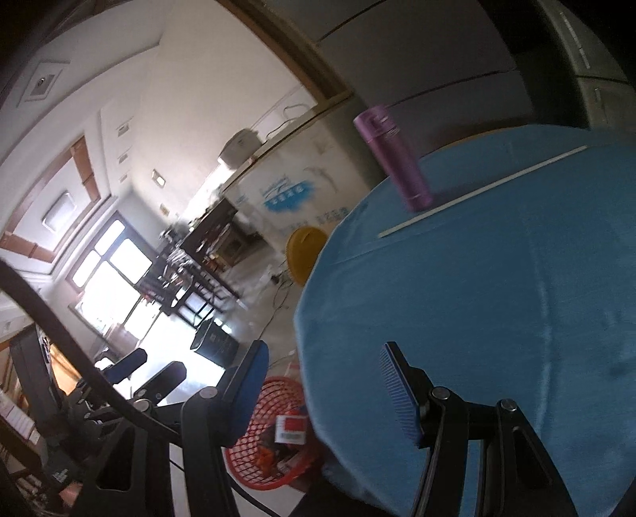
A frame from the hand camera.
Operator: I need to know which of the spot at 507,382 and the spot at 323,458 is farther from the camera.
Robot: the spot at 323,458
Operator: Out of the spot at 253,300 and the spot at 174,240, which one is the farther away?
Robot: the spot at 174,240
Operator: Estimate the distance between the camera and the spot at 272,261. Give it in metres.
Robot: 2.41 metres
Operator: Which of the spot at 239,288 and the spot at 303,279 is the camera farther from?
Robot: the spot at 239,288
